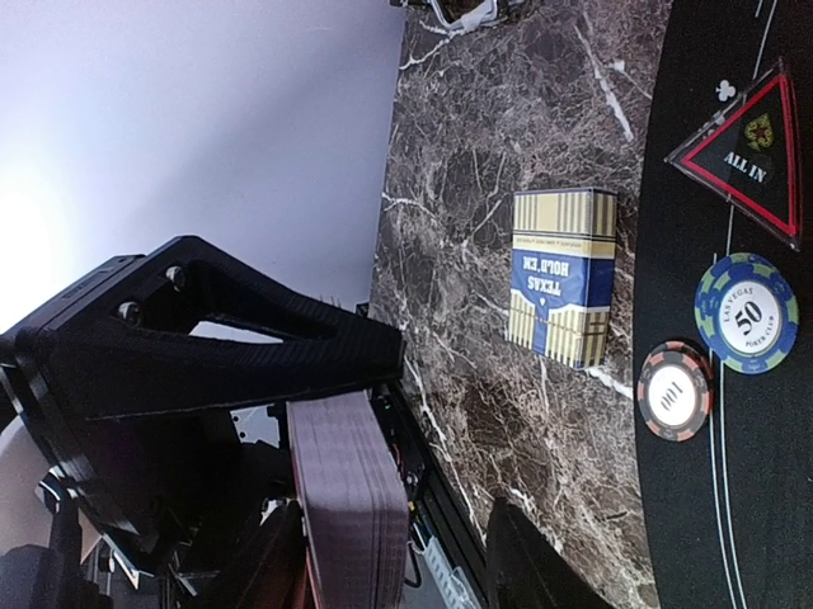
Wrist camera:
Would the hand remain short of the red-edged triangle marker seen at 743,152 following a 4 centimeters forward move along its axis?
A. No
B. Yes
B. Yes
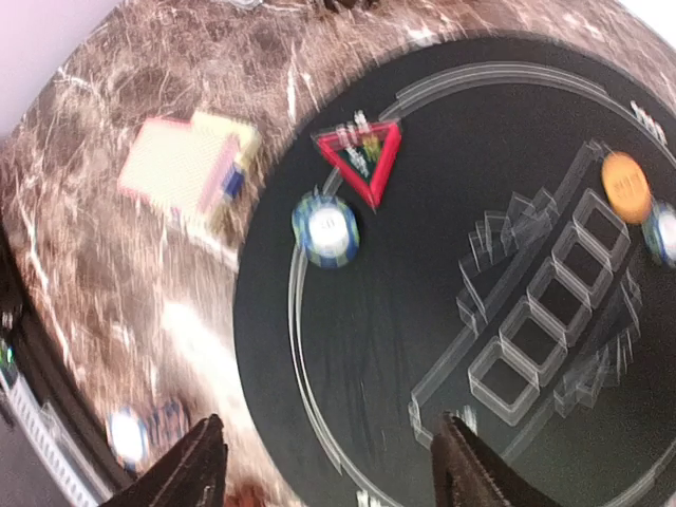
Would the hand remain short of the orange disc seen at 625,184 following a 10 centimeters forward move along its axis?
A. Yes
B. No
A. Yes
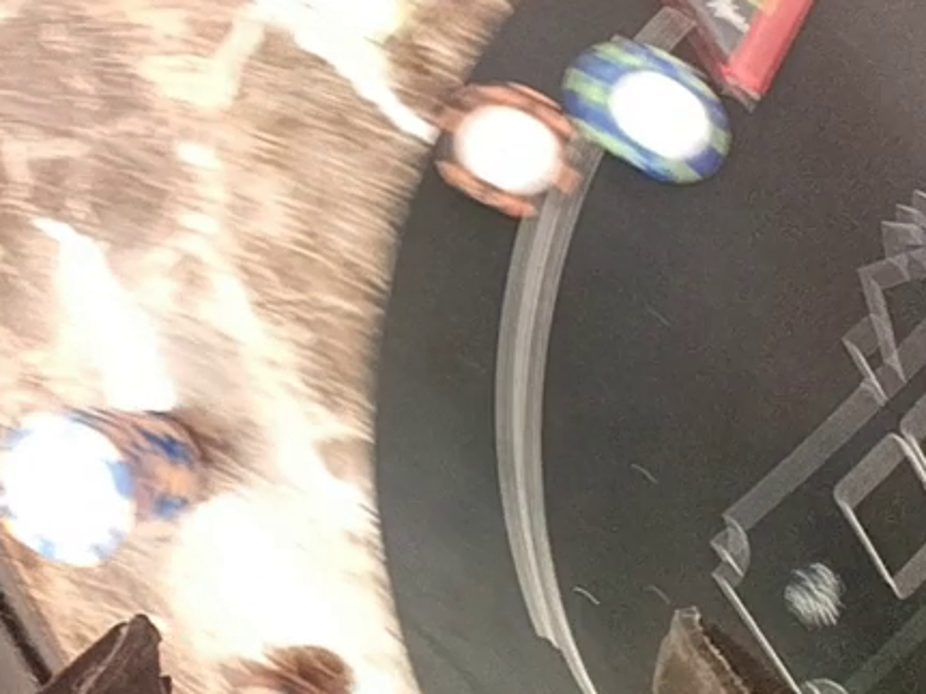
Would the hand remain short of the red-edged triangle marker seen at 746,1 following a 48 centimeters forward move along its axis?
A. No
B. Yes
A. No
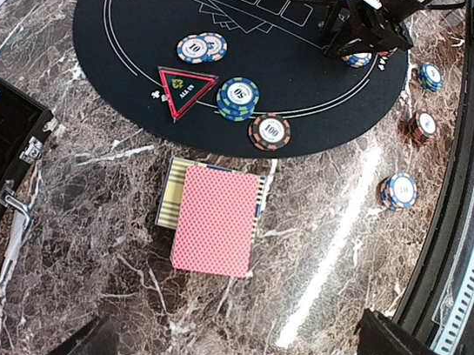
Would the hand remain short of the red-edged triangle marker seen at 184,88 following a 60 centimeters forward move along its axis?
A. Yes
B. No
B. No
